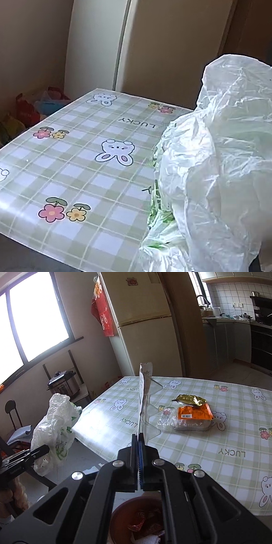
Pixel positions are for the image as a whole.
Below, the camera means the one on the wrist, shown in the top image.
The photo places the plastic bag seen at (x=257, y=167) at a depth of 10.1 centimeters.
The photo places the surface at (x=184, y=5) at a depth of 89.5 centimeters.
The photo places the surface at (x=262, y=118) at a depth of 13.1 centimeters.
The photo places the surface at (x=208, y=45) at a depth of 107.4 centimeters.
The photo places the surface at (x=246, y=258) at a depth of 8.3 centimeters.
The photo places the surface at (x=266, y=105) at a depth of 13.5 centimeters.
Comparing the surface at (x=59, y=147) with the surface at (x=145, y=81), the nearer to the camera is the surface at (x=59, y=147).
